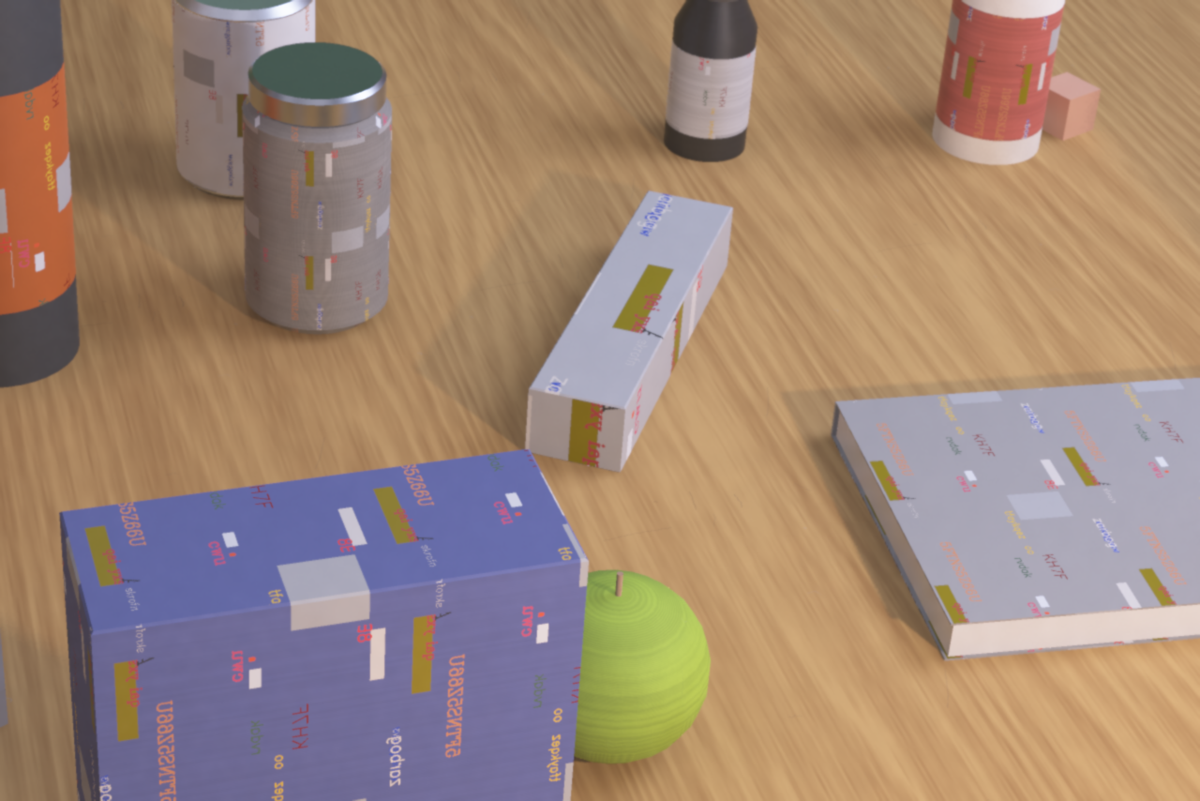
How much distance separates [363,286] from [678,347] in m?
0.156

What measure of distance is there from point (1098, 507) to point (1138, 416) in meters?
0.082

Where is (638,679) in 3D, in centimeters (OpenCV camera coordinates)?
(1.5, 10.5, 95.0)

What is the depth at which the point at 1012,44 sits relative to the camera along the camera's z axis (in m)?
1.397

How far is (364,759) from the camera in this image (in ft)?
2.568

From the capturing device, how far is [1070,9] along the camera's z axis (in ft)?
5.333

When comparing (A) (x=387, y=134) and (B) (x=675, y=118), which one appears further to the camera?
(B) (x=675, y=118)

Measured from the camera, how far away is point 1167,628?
3.538 ft

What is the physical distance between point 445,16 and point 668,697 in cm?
70.4

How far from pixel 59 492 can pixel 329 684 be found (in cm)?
39.2

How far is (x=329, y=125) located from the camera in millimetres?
1176

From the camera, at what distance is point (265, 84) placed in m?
1.179

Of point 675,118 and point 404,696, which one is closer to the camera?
point 404,696

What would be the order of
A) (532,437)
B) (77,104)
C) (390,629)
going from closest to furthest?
(390,629) < (532,437) < (77,104)

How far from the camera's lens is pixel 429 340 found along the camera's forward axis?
1243 mm

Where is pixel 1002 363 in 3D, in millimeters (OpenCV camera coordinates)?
(200, -18, 1260)

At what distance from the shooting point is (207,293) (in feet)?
4.158
